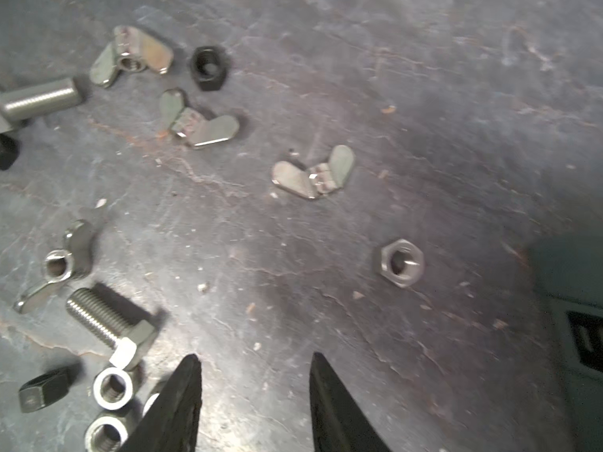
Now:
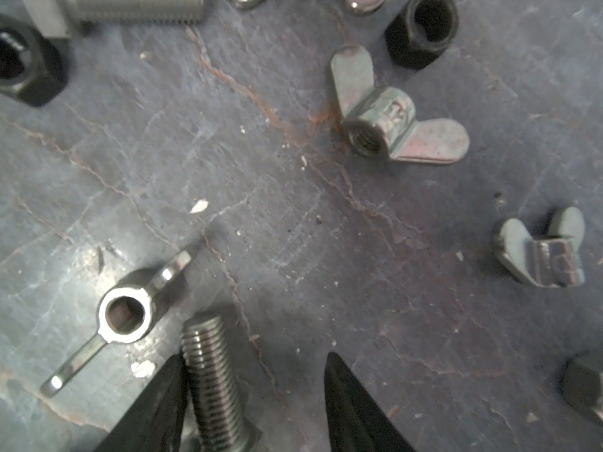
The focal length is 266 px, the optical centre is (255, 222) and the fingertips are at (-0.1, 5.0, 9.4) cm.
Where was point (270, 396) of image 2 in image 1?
[164, 310]
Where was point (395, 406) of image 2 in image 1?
[252, 303]
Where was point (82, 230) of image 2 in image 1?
[37, 231]
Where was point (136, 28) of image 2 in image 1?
[51, 114]
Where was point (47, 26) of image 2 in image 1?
[0, 127]
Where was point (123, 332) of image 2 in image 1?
[57, 276]
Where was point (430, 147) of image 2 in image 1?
[216, 134]
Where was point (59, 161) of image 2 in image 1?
[20, 196]
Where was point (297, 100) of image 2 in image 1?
[147, 128]
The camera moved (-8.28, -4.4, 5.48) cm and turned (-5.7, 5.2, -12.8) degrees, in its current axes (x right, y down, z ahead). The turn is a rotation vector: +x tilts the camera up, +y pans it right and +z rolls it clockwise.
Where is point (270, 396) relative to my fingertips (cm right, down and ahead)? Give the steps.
Match in image 1: (164, 310)
Lens distortion: small
Corrected for the turn = (164, 310) rotated by (5.7, -5.2, 12.8) degrees = (124, 259)
Parallax in x = 124 − 270 = -146 px
Pixels from centre = 124 − 255 = -131 px
Depth = (focal length × move right − pixels from centre × move ahead) / parallax = (266 × (-8.28) − (-131) × 5.48) / (-146) = (-2202.48 − (-717.88)) / (-146) = -1484.6 / (-146) = 10.2 cm
Right of the camera ≈ 0.6 cm
Down from the camera ≈ 6.3 cm
From the fingertips = (right, down, depth) − fingertips = (0.6, 6.3, 10.2) − (-0.1, 5.0, 9.4) = (0.7, 1.3, 0.8) cm
Is that point where the fingertips would close? maybe
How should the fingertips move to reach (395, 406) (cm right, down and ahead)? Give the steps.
Match in image 1: (252, 303)
Lens distortion: small
Corrected for the turn = (252, 303) rotated by (5.7, -5.2, 12.8) degrees = (214, 270)
Parallax in x = 214 − 395 = -181 px
Pixels from centre = 214 − 255 = -41 px
Depth = (focal length × move right − pixels from centre × move ahead) / parallax = (266 × (-8.28) − (-41) × 5.48) / (-181) = (-2202.48 − (-224.68)) / (-181) = -1977.8 / (-181) = 10.9 cm
Right of the camera ≈ 5.8 cm
Down from the camera ≈ 7.1 cm
From the fingertips = (right, down, depth) − fingertips = (5.8, 7.1, 10.9) − (-0.1, 5.0, 9.4) = (5.9, 2.1, 1.5) cm
Is that point where the fingertips would close? no
